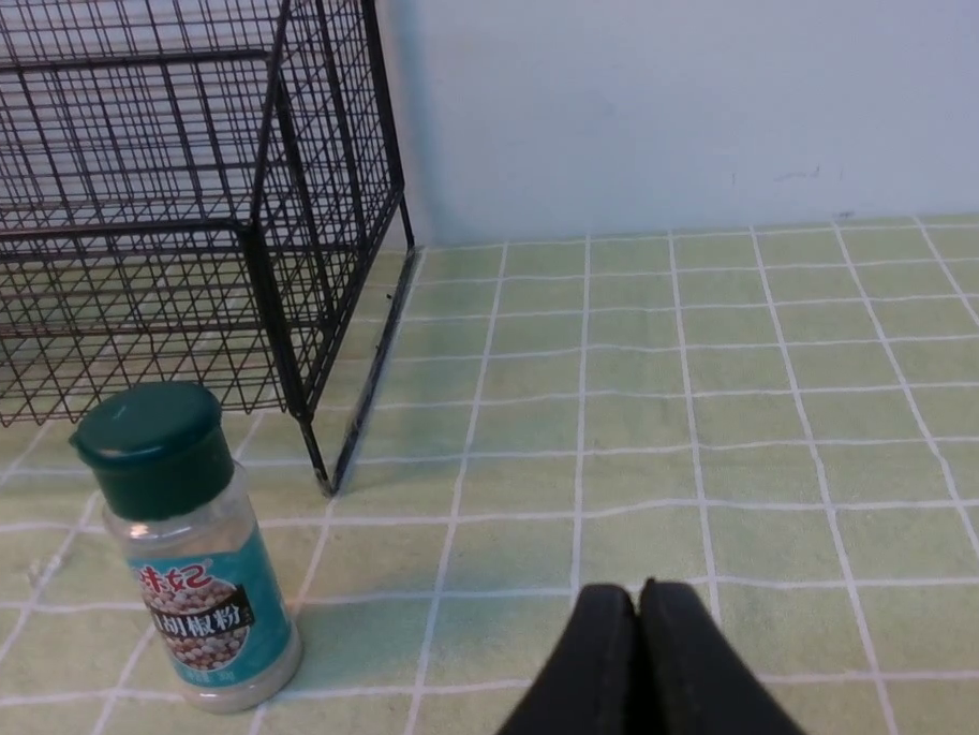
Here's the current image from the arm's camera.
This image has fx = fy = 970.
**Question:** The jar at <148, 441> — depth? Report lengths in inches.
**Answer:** roughly 9.9 in

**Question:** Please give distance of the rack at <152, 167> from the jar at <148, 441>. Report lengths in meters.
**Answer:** roughly 0.364 m

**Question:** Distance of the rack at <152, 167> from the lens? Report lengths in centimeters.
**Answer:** roughly 55.5 cm

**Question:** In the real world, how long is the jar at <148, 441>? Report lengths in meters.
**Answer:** roughly 0.104 m

